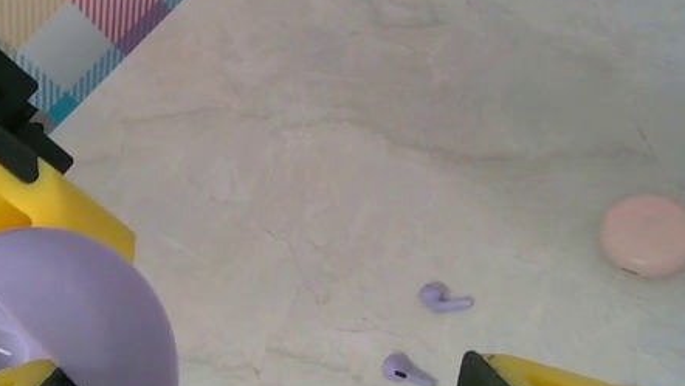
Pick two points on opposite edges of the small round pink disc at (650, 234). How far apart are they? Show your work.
Actual size ≈ 4.9 cm
Edge pixels: (650, 194), (650, 276)
Size in the image = 276 − 194 = 82 px
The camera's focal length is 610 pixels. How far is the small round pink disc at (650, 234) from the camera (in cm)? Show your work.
Depth = focal length × actual size / size in the image = 610 × 4.9 / 82 = 36.5 cm
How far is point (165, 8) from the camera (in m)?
0.808
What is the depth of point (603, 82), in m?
0.429
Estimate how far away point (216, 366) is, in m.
0.459
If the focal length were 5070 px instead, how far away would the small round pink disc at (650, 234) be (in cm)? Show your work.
Depth = focal length × actual size / size in the image = 5070 × 4.9 / 82 = 303.0 cm
